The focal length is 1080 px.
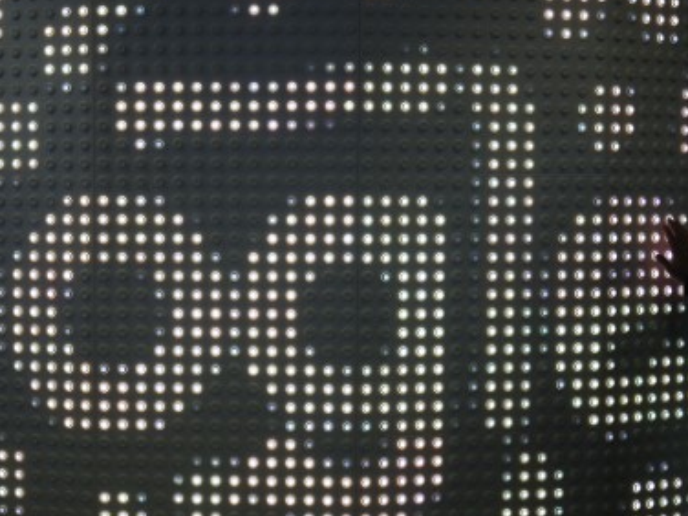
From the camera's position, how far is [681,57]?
368 centimetres

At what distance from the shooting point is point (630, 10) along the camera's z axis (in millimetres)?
3599

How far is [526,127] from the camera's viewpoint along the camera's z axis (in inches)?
137

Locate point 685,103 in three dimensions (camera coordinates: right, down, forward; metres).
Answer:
(1.12, -0.51, 3.69)

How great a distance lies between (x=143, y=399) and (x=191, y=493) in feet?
1.08

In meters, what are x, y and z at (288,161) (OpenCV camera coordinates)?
(-0.17, -0.30, 3.33)

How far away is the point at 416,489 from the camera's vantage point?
3423 mm

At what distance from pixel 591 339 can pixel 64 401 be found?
1.72 meters

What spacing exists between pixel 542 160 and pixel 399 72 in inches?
21.3

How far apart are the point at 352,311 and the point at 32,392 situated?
106 centimetres

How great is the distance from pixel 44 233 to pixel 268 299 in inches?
29.0

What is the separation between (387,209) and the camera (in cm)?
337

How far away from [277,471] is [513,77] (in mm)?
1446

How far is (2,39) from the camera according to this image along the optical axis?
337 cm

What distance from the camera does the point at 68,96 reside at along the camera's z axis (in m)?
3.33

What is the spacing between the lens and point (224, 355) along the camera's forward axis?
3314 mm

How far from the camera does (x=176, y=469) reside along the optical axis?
3.33m

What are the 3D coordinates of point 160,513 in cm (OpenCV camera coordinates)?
(-58, 81, 334)
